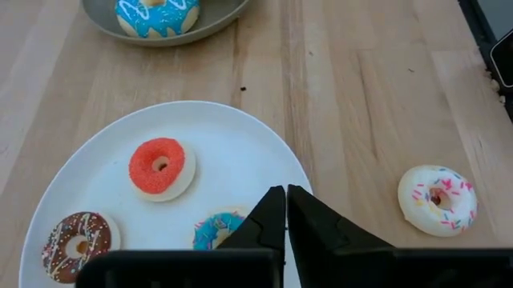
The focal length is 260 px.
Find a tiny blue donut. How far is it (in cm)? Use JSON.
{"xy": [214, 229], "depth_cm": 17.2}
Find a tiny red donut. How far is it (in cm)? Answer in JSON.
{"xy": [161, 166], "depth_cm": 20.2}
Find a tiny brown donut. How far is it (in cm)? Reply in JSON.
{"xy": [76, 239], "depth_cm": 17.7}
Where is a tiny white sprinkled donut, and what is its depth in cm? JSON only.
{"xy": [437, 198], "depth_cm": 18.3}
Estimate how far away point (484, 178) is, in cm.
20.1
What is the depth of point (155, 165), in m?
0.198
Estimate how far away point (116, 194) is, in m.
0.203
